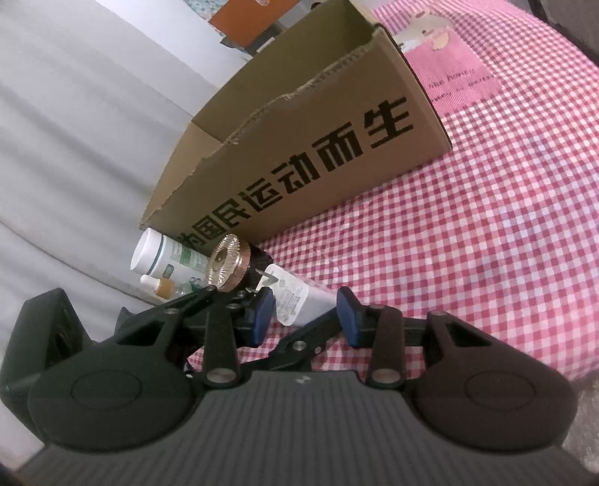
<question>Seen from the camera, which is farther off, the point at [142, 39] or the point at [447, 89]? Reply in plain English.</question>
<answer>The point at [142, 39] is further.</answer>
<question>I'm trying to figure out how much farther back the box at [300, 150] is than the charger at [296, 299]. Any idea? Reply in plain English.</question>
<answer>Just about 4.9cm.</answer>
<question>How far is the charger at [296, 299] to the green label at [185, 255]? Reply in plain English.</question>
<answer>approx 18.9cm</answer>
<question>Find the depth of the small amber dropper bottle at [161, 286]. Reply in plain English.</question>
<answer>Looks like 24.6cm.</answer>
